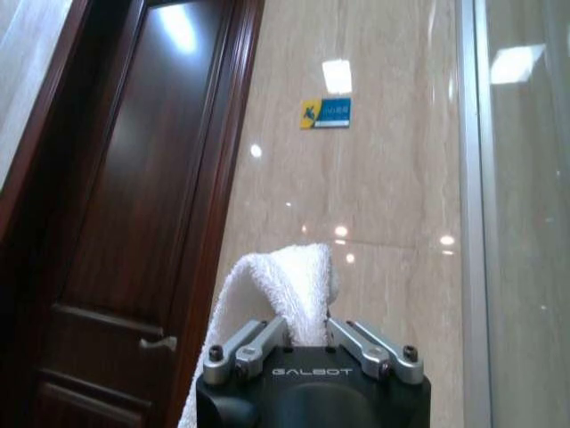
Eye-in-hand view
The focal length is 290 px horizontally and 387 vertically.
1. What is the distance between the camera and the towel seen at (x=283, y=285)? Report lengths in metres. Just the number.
0.182
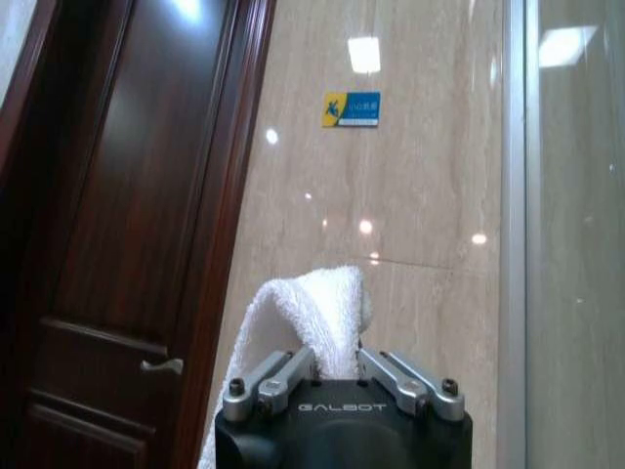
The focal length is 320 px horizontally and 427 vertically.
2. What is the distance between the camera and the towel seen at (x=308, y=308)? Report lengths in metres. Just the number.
0.185
